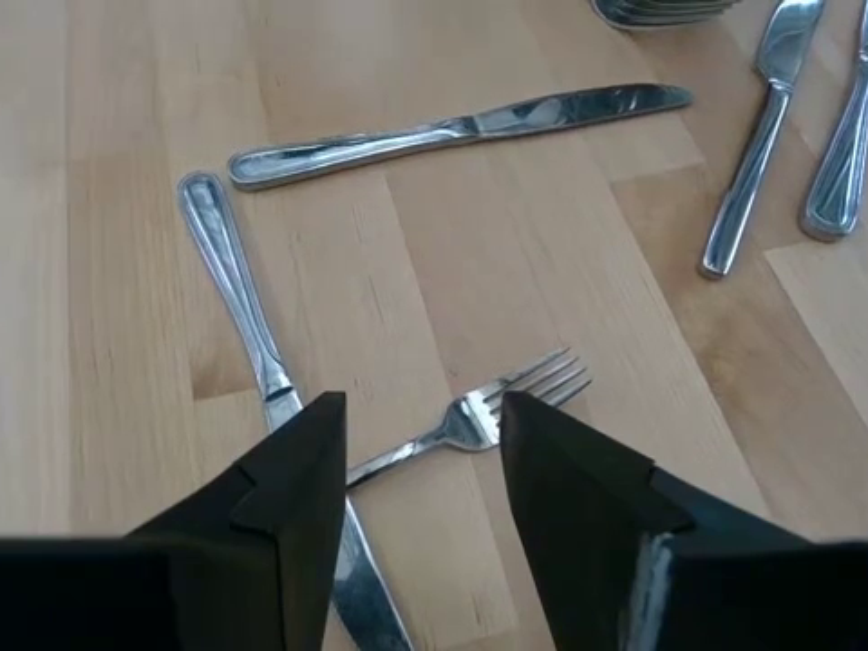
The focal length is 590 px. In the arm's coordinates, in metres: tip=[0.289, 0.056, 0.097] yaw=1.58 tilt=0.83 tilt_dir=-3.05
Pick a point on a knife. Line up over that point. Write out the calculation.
Knife: at (245, 299)
Where the gripper would land: (425, 512)
Offset right in the picture: about -0.068 m
Offset up in the picture: about 0.081 m
Picture right, in the arm's axes = (cos(yaw), sin(yaw)) = (cos(1.58), sin(1.58)) = (-0.009, 1.000)
Picture up, in the arm's axes = (-sin(yaw), cos(yaw)) = (-1.000, -0.009)
Move = offset right * picture right + offset up * picture up = -0.068 * (-0.009, 1.000) + 0.081 * (-1.000, -0.009) = (-0.080, -0.069) m
New position = tip + move = (0.289, 0.056) + (-0.080, -0.069) = (0.209, -0.013) m
Distance to move = sqrt((-0.080)^2 + (-0.069)^2) = 0.106 m
Lined up before the move (within 0.02 m)? 0.106 >= 0.02, so no
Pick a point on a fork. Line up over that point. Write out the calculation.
Fork: at (483, 415)
Where the gripper would land: (425, 512)
Offset right in the picture: about 0.022 m
Offset up in the picture: about 0.034 m
Picture right, in the arm's axes = (cos(yaw), sin(yaw)) = (cos(1.58), sin(1.58)) = (-0.009, 1.000)
Picture up, in the arm's axes = (-sin(yaw), cos(yaw)) = (-1.000, -0.009)
Move = offset right * picture right + offset up * picture up = 0.022 * (-0.009, 1.000) + 0.034 * (-1.000, -0.009) = (-0.034, 0.022) m
New position = tip + move = (0.289, 0.056) + (-0.034, 0.022) = (0.255, 0.078) m
Distance to move = sqrt((-0.034)^2 + 0.022^2) = 0.040 m
Lined up before the move (within 0.02 m)? 0.040 >= 0.02, so no
